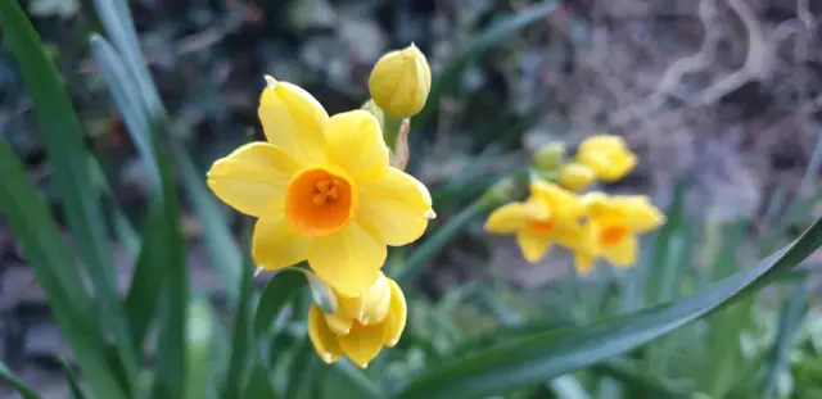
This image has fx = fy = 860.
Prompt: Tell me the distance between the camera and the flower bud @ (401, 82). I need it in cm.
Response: 15.9 centimeters.

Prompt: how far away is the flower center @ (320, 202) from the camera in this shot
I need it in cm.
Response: 15.9 centimeters.

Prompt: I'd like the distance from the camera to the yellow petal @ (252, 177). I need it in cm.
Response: 15.2 centimeters.

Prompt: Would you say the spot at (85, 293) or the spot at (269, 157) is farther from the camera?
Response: The spot at (85, 293).

